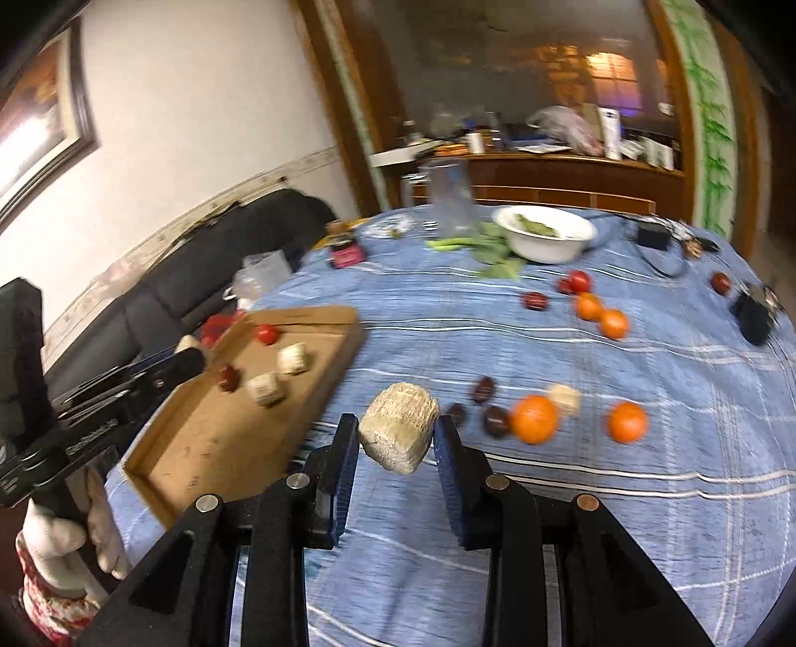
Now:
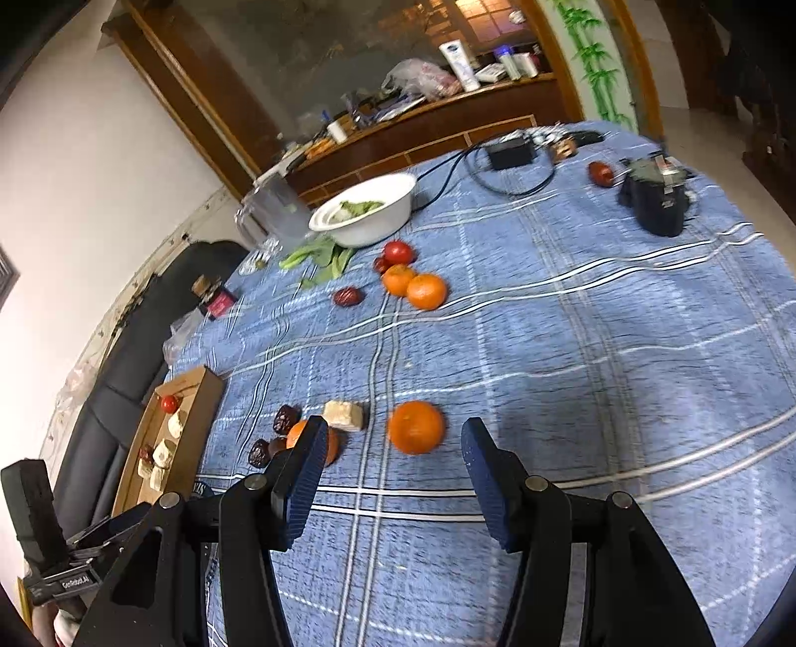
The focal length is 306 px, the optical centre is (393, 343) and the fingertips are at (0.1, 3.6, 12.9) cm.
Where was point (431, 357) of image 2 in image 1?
[622, 374]
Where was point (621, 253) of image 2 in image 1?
[733, 346]
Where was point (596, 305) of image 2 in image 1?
[719, 375]
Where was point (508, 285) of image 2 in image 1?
[666, 342]
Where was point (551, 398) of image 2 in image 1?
[699, 424]
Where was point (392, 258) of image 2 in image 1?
[578, 285]
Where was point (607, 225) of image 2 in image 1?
[723, 323]
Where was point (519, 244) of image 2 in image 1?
[671, 314]
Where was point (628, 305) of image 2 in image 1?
[736, 382]
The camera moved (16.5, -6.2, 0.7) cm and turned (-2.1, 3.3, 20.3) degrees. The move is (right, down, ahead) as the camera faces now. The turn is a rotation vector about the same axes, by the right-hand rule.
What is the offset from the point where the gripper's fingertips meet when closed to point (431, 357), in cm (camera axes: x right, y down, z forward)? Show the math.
In image 1: (622, 374)
Lens distortion: too large to triangulate
Depth by eye ≈ 22.7 cm
Right of the camera = (x - centre x) * depth / focal length = (431 - 393) * 22.7 / 306 = 2.8 cm
Down from the camera = (y - centre y) * depth / focal length = (357 - 343) * 22.7 / 306 = 1.0 cm
Offset = (right, down, depth) - fingertips = (2.8, 1.0, 22.7) - (0.1, 3.6, 12.9) = (2.7, -2.6, 9.8) cm
Is that point where the fingertips would close? no
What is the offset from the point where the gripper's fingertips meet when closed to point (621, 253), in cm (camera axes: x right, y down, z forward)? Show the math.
In image 1: (733, 346)
Lens distortion: too large to triangulate
Depth by eye ≈ 19.0 cm
Right of the camera ≈ 18.6 cm
Down from the camera ≈ -7.4 cm
Offset = (right, down, depth) - fingertips = (18.6, -7.4, 19.0) - (0.1, 3.6, 12.9) = (18.5, -11.0, 6.1) cm
Is that point where the fingertips would close? no
